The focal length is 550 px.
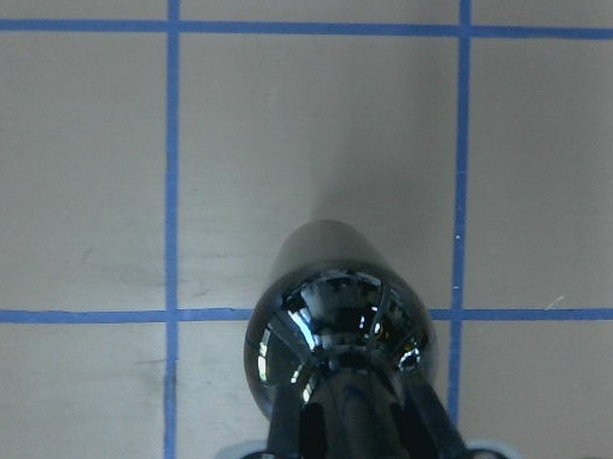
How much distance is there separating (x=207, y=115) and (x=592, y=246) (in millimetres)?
344

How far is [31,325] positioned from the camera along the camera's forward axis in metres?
0.462

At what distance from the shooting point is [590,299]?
47.1 cm

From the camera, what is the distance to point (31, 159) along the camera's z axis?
1.482 feet

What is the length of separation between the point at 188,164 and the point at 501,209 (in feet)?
0.870

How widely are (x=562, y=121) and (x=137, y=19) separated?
0.362m

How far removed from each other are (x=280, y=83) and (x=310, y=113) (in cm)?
3.4

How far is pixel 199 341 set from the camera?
46.6 centimetres

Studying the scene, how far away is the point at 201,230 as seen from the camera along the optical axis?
0.459 meters

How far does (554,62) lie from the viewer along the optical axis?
45.5cm

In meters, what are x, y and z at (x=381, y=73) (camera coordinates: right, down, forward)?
(0.062, -0.130, 0.453)

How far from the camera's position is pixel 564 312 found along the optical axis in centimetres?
47.2

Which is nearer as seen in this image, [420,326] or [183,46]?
[420,326]

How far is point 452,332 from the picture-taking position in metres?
0.471

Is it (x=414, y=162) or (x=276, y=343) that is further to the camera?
(x=414, y=162)

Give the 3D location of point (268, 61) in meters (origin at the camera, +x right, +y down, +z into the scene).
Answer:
(-0.031, -0.139, 0.450)

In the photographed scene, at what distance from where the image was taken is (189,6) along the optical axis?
0.445 m

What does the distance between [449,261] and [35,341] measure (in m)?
0.353

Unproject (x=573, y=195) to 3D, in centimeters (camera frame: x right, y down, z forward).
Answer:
(22.7, -2.9, 46.4)

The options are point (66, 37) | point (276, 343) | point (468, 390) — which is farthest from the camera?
point (468, 390)

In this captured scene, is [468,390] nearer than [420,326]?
No

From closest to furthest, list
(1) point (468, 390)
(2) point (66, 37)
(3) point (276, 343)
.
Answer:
(3) point (276, 343), (2) point (66, 37), (1) point (468, 390)

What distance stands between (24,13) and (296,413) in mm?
437
